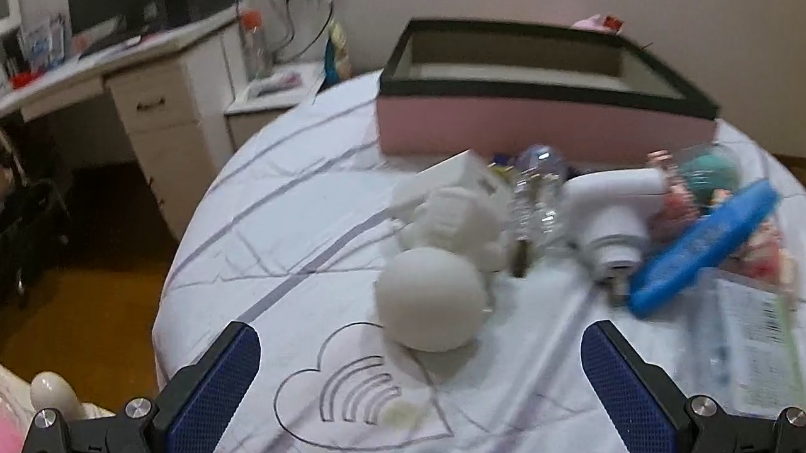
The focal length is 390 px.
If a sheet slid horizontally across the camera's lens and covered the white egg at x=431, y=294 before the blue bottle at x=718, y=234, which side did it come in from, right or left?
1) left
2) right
1
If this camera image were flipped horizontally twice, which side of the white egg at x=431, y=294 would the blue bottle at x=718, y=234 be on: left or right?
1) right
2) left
1
